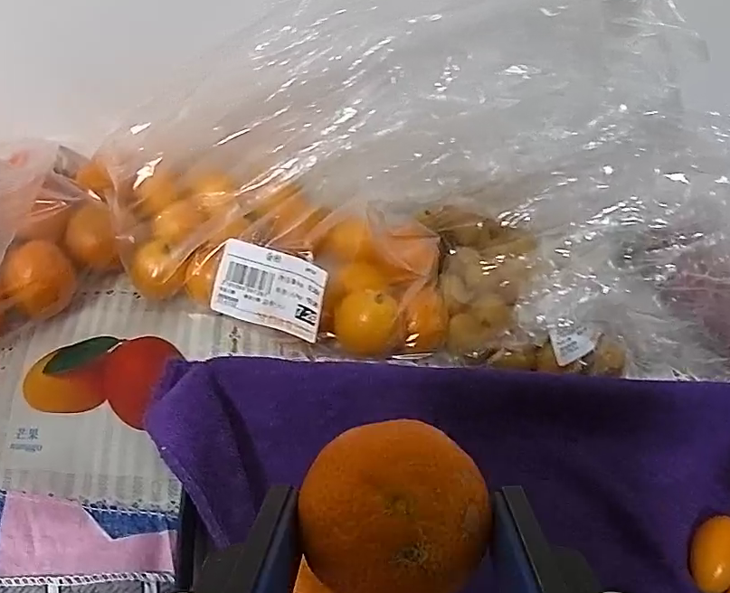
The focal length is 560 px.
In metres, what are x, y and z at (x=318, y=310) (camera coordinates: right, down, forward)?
(-0.021, 0.006, 0.257)

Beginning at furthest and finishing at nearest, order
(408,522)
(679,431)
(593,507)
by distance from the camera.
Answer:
(679,431)
(593,507)
(408,522)

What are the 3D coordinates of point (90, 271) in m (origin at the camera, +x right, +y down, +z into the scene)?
(-0.147, -0.016, 0.272)

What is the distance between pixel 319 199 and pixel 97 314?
0.420 feet

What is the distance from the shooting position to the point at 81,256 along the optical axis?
0.265 metres

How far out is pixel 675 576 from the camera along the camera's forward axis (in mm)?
213

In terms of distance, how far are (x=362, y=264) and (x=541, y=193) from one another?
9.8 cm

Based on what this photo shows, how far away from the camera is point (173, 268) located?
26.5 cm

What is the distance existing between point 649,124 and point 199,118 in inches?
8.33

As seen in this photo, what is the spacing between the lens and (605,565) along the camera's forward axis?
0.709 ft

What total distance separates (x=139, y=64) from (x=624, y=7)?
0.889ft

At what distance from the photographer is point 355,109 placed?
0.785ft

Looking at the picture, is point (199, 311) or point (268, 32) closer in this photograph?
point (268, 32)

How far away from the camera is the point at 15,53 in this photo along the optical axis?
0.247m

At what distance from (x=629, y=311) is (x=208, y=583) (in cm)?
25.2

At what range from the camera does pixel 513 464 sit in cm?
24.4

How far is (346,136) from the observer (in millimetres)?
247

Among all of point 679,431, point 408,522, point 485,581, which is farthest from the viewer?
point 679,431

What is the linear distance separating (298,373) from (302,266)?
2.28 inches

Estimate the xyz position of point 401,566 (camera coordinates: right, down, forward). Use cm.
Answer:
(0.6, 5.1, 9.6)

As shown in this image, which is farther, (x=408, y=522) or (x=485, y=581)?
(x=485, y=581)

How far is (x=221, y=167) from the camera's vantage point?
0.248 m

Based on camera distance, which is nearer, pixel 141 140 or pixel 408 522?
pixel 408 522
